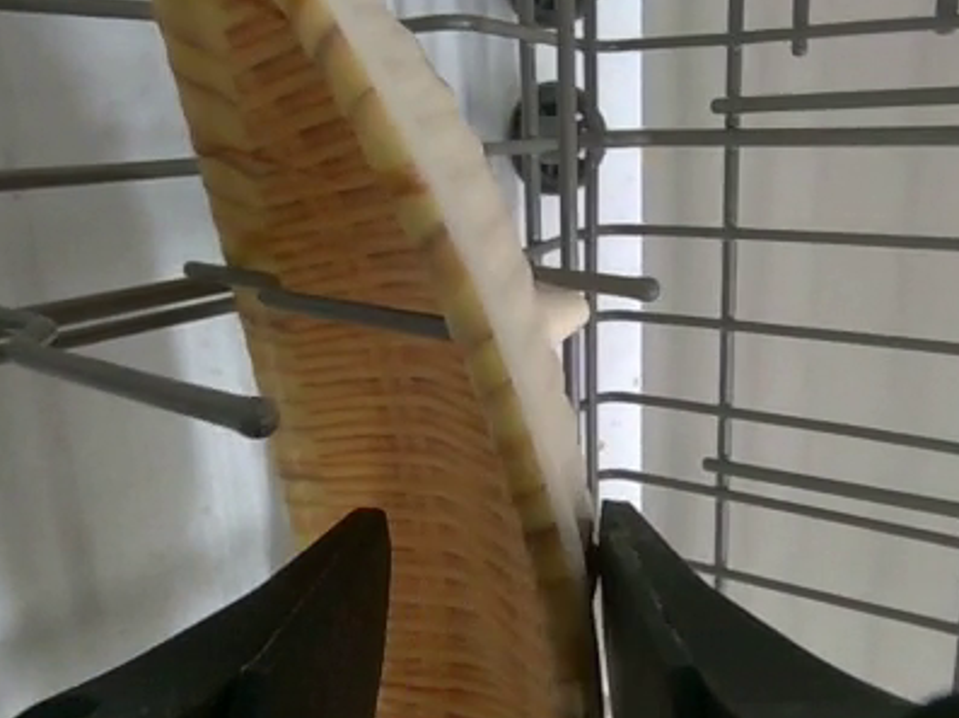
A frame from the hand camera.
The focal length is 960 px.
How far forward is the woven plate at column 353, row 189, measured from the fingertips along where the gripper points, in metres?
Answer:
0.037 m
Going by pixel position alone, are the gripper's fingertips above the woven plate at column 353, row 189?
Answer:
No
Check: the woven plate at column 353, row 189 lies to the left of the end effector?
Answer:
Yes
